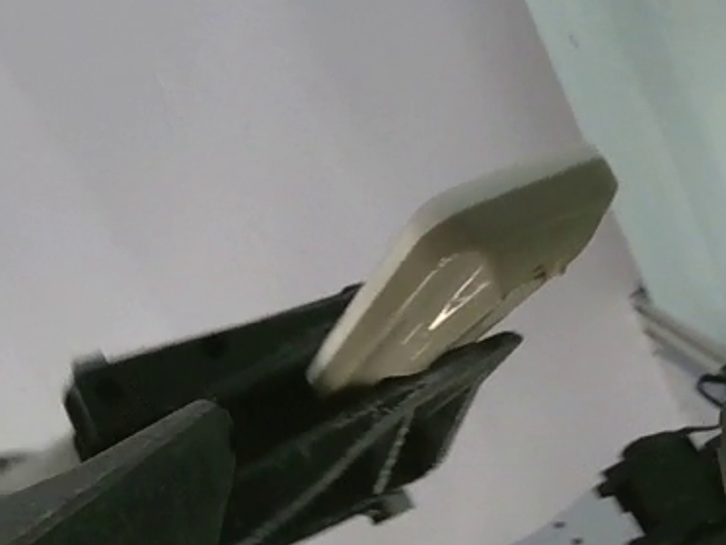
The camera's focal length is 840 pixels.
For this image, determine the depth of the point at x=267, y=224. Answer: The point at x=267, y=224 appears at a camera distance of 84.4cm.
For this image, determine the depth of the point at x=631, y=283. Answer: The point at x=631, y=283 appears at a camera distance of 87.6cm.
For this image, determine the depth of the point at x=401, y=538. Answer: The point at x=401, y=538 appears at a camera distance of 91.8cm.
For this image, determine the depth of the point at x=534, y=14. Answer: The point at x=534, y=14 appears at a camera distance of 75.2cm.
